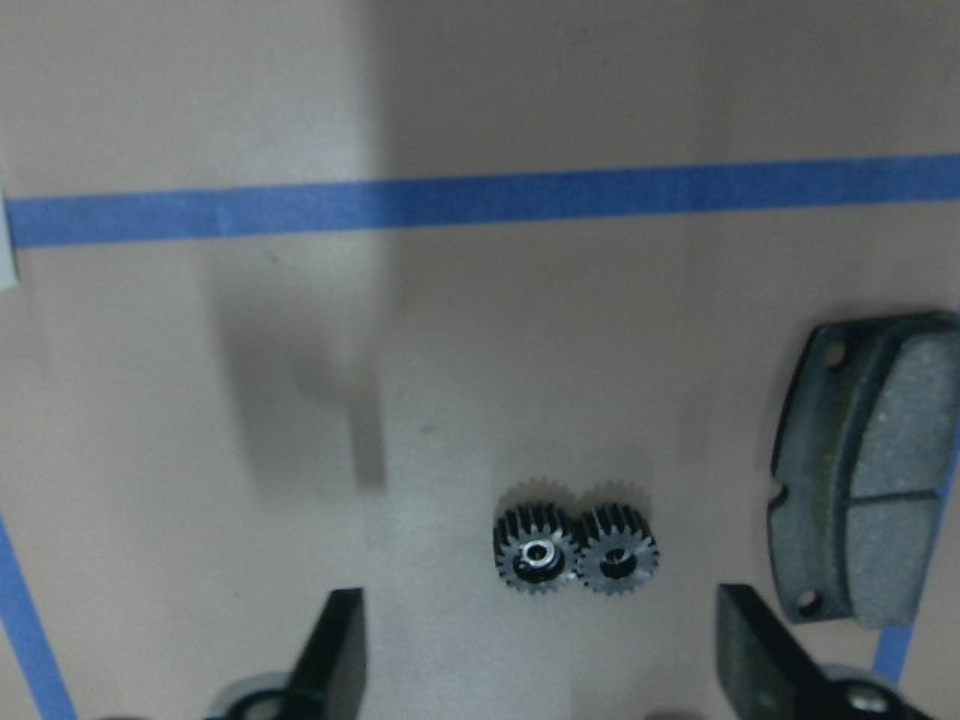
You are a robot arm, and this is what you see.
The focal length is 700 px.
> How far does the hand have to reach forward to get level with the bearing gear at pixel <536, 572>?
1.8 centimeters
